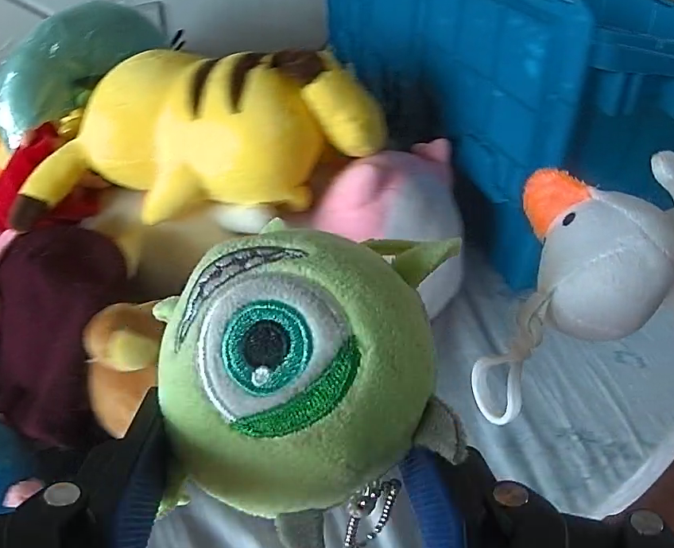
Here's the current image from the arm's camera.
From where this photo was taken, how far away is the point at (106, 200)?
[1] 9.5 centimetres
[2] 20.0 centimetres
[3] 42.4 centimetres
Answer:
3
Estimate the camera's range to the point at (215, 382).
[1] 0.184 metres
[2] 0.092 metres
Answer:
2
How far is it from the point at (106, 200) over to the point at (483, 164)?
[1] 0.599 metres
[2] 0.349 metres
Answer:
2
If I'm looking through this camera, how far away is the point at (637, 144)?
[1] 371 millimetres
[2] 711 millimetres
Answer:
1
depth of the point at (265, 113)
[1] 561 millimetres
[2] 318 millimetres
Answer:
2
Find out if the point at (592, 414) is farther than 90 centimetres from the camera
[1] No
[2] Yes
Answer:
1
